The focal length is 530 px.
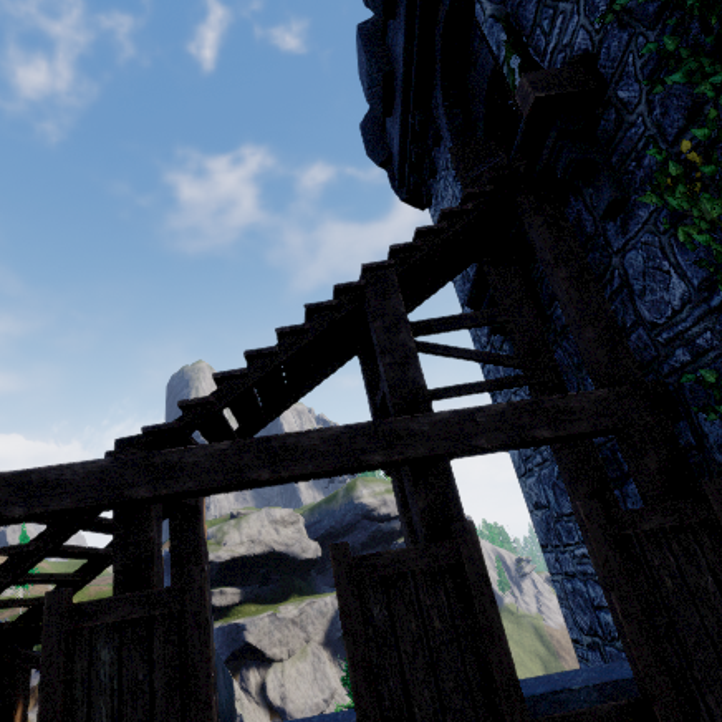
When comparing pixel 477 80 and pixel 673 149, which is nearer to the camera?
pixel 673 149

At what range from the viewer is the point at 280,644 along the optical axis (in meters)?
71.2

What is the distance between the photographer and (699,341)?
4.78 metres

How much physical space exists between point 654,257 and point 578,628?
687 centimetres

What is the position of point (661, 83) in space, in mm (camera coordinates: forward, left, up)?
(4199, -2286, 2159)

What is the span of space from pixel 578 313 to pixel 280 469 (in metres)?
3.34

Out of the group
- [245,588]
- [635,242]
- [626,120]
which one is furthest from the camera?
[245,588]

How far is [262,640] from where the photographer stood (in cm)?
6964

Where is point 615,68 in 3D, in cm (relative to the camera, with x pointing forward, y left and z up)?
(488, -228, 268)

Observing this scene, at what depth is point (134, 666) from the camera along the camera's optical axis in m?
3.70

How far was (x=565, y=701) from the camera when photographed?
6588mm

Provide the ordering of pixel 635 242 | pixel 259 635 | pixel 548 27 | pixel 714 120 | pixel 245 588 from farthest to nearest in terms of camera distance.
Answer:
pixel 245 588 > pixel 259 635 > pixel 548 27 > pixel 635 242 > pixel 714 120

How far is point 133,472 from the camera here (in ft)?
14.1

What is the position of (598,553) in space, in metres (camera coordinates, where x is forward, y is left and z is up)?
(4.18, -1.66, -1.35)

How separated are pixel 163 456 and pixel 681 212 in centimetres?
472

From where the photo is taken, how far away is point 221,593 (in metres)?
72.5

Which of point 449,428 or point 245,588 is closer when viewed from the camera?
point 449,428

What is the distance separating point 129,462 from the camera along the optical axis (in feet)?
14.2

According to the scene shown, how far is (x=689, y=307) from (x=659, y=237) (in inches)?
25.8

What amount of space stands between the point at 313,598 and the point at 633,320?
257 ft

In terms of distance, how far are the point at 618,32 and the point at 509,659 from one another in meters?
5.11

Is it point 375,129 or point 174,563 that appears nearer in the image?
point 174,563

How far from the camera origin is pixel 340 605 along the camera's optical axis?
12.8 feet
